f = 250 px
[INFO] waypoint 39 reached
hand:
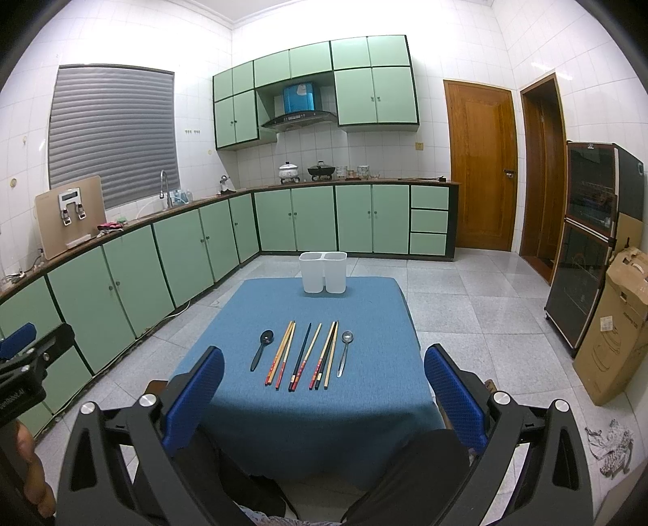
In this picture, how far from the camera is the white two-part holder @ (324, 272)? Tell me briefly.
Maybe 2.6 feet.

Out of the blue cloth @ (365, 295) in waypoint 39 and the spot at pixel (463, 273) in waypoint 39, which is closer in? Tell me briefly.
Going with the blue cloth @ (365, 295) in waypoint 39.

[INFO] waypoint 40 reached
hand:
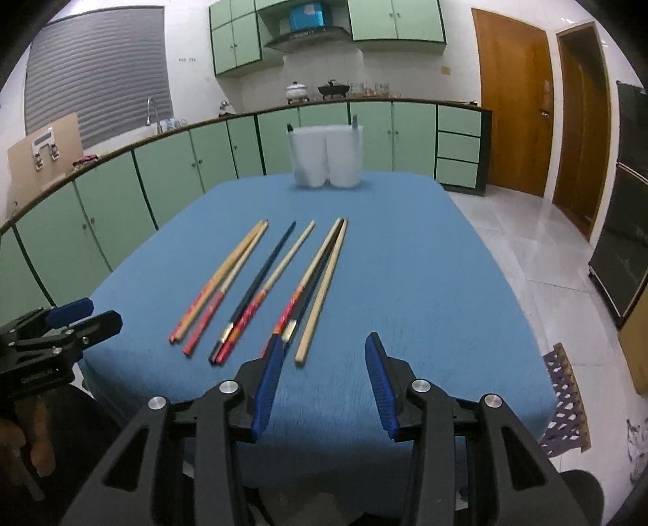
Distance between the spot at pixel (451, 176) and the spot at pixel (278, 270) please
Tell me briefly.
Around 6.8 feet, point to point.

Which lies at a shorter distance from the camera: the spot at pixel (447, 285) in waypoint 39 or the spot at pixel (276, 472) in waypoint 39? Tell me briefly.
Pretty sure it's the spot at pixel (276, 472) in waypoint 39.

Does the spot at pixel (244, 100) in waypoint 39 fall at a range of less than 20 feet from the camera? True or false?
True.

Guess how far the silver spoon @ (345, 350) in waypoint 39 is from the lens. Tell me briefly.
Approximately 1.8 feet.

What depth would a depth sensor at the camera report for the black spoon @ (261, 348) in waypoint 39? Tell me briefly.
1.9 feet from the camera.

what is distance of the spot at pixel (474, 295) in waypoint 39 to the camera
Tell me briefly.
It's roughly 5.4 feet from the lens.

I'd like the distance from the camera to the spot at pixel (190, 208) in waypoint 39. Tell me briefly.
About 5.7 feet from the camera.

